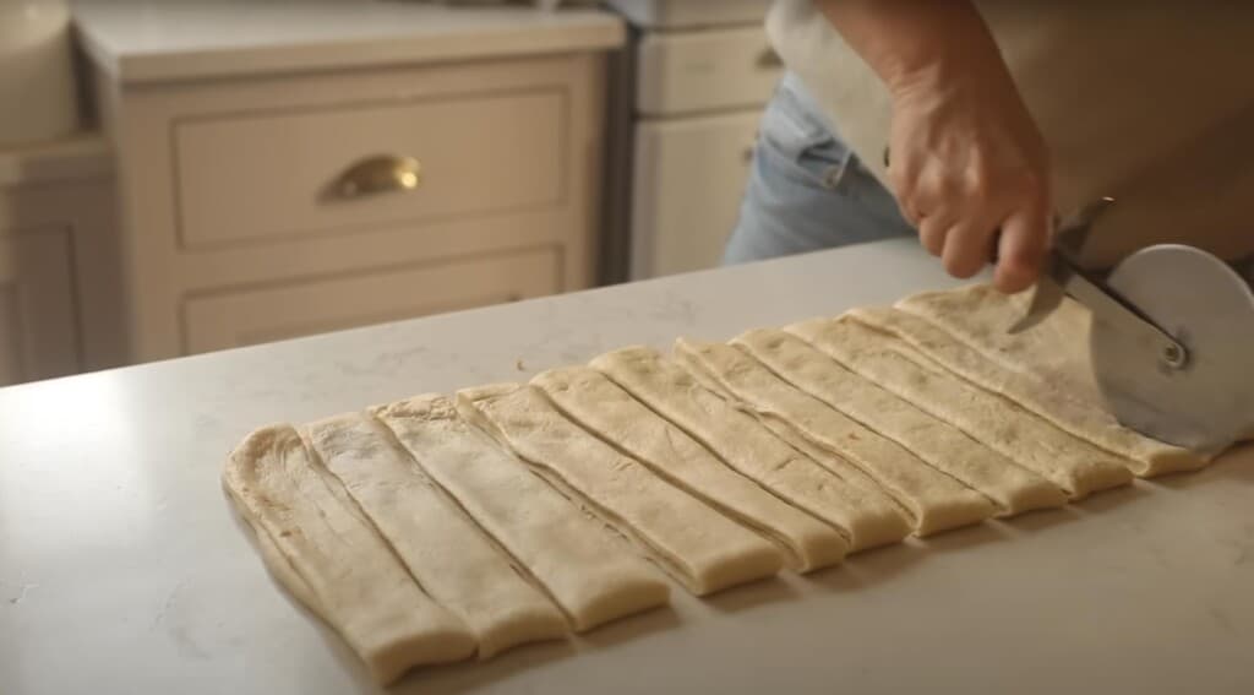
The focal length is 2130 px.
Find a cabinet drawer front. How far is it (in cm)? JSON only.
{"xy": [336, 141], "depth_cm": 223.6}
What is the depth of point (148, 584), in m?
1.239
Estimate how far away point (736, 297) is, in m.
1.593
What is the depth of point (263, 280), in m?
2.271
